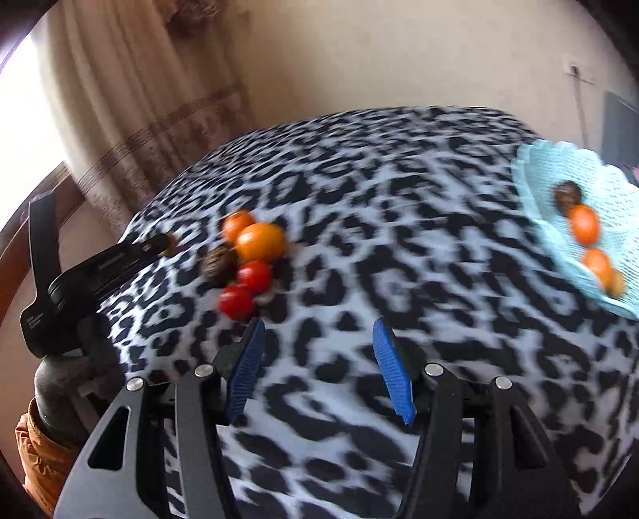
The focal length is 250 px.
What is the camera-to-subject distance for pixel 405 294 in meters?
0.169

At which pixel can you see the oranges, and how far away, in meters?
[260,242], 0.213 meters

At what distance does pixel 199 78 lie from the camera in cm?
80.2

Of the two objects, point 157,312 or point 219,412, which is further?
point 157,312

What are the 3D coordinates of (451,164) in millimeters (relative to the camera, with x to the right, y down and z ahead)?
(163, -118, 248)

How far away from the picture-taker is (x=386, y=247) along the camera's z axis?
0.201 metres

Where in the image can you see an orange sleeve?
[40, 459]

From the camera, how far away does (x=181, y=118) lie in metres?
0.717

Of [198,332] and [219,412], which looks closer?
[219,412]

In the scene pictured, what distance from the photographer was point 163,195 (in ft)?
1.383

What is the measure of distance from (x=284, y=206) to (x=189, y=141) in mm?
804

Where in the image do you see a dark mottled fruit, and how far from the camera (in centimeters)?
(219,262), 22.2 centimeters

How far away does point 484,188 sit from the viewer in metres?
0.211

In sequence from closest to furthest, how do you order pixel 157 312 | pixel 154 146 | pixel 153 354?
pixel 153 354, pixel 157 312, pixel 154 146

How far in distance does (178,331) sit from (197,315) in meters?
0.026

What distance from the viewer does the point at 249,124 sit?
105.2 centimetres

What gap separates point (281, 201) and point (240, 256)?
9.4cm

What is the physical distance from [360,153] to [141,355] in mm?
364

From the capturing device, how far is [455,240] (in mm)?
183

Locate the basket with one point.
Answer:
(540, 174)

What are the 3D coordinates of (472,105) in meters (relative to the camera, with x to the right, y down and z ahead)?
(0.603, -0.606, 0.661)
